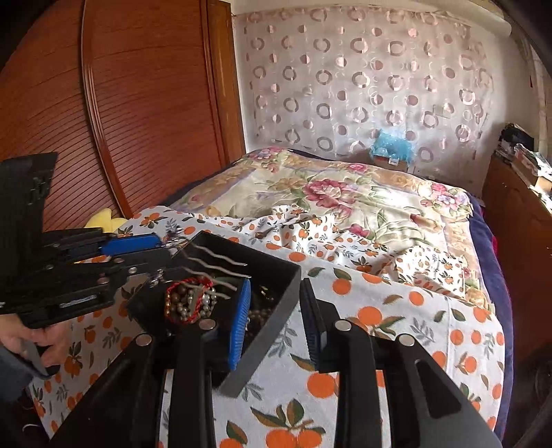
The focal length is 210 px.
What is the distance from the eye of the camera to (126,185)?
745mm

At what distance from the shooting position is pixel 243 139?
2.174 metres

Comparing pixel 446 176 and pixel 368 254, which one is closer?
pixel 368 254

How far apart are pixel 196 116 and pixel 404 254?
1.147 m

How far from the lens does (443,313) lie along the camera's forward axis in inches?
6.91

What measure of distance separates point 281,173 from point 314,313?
1.128 m

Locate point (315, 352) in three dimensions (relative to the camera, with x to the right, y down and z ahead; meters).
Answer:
(0.016, 0.047, 0.072)

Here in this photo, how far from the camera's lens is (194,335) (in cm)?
6.9

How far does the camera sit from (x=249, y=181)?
1049 mm

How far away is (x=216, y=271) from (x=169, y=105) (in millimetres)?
980

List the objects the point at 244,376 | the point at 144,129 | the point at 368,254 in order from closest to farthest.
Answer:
1. the point at 244,376
2. the point at 368,254
3. the point at 144,129

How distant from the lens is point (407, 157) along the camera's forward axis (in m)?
1.409

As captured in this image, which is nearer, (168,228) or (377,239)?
(168,228)

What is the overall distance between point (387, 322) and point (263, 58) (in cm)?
220.6

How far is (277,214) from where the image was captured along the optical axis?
2.517ft

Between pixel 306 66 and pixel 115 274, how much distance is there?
6.616ft

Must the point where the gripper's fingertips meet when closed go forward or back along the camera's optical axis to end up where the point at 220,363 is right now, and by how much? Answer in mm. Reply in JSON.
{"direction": "back", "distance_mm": 67}

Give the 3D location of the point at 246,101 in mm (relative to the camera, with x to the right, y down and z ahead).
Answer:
(-292, -1364, 1889)

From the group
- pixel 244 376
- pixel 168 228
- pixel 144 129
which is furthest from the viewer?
pixel 144 129

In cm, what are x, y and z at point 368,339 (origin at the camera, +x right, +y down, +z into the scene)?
(3.6, 4.1, 6.8)

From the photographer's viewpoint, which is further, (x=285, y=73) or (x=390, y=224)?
(x=285, y=73)

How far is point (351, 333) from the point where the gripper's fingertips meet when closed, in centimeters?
6.4

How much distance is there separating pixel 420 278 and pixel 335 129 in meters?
1.621

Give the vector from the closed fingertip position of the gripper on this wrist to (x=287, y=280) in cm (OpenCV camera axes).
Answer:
(1.1, 0.9, 6.7)

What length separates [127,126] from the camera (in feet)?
2.150

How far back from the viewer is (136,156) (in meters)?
0.752

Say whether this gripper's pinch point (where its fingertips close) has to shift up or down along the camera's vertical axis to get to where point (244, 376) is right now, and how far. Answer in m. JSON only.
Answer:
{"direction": "down", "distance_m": 0.079}
